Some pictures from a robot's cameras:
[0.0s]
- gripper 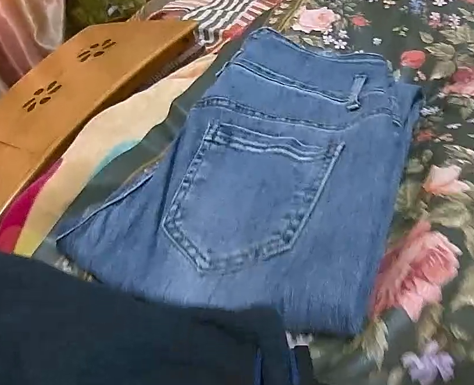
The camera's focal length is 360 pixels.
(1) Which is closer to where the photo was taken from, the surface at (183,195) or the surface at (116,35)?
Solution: the surface at (183,195)
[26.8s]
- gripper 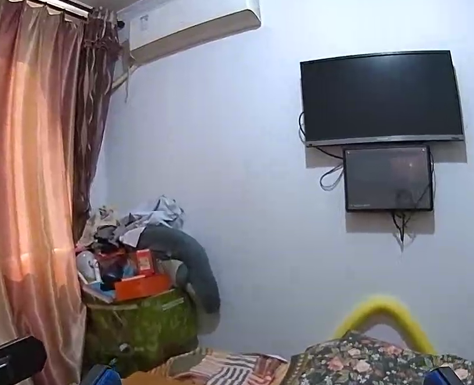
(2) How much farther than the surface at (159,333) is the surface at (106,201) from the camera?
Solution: 26.7 inches
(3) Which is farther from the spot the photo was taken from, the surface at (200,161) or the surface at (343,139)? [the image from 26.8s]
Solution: the surface at (200,161)
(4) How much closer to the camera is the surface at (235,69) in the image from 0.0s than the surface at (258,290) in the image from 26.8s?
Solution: 56.2 inches
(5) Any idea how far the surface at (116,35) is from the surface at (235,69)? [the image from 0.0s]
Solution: 16.0 inches
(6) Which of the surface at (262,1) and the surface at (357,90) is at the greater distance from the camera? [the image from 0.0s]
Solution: the surface at (262,1)
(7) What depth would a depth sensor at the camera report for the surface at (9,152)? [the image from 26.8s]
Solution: 61.4 inches
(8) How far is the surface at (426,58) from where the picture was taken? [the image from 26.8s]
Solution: 54.5 inches
